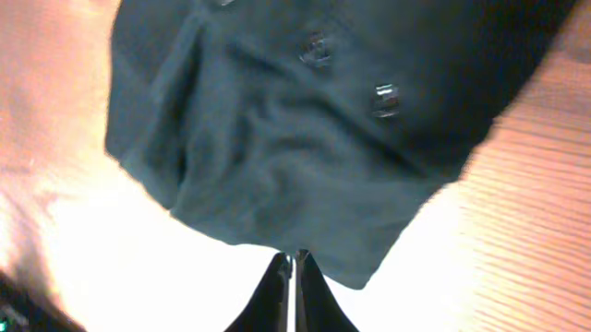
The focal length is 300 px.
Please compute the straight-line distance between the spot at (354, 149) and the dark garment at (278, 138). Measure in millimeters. About 48 mm apart.
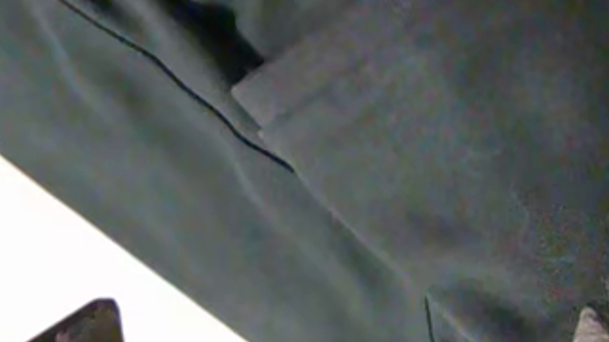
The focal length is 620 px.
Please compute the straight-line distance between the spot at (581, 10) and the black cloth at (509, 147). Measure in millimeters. About 36 mm apart.
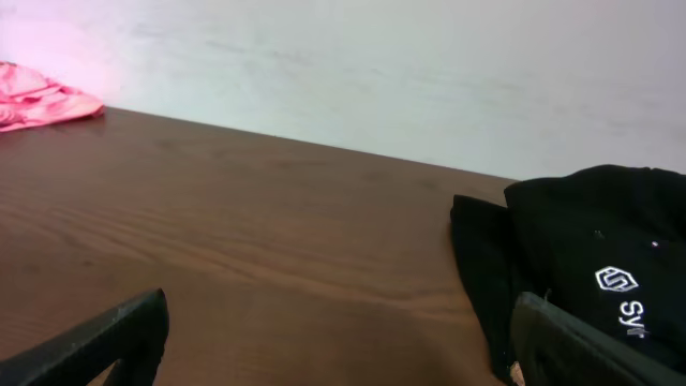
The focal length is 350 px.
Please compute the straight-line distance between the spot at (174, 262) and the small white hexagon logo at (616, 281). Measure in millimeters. About 363 mm apart.
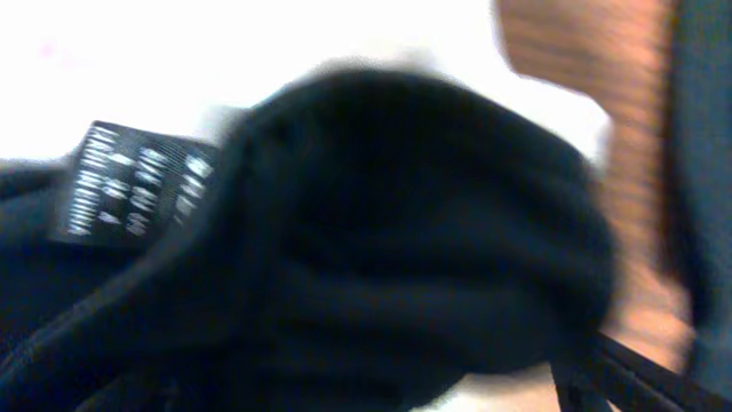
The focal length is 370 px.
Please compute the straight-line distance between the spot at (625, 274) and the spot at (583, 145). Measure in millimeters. About 41 mm apart.
